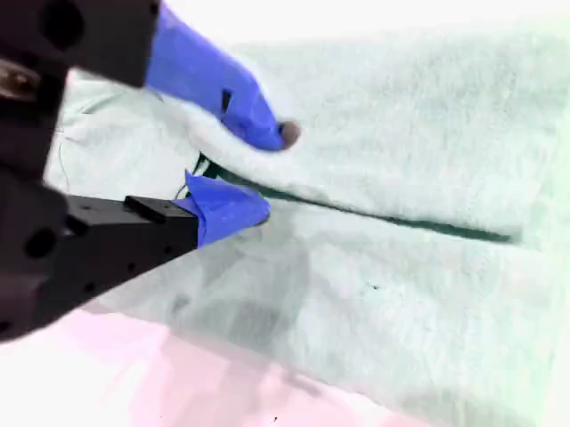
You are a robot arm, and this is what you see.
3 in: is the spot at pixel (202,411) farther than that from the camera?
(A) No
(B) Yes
(B)
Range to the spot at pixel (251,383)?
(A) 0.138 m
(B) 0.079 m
(A)
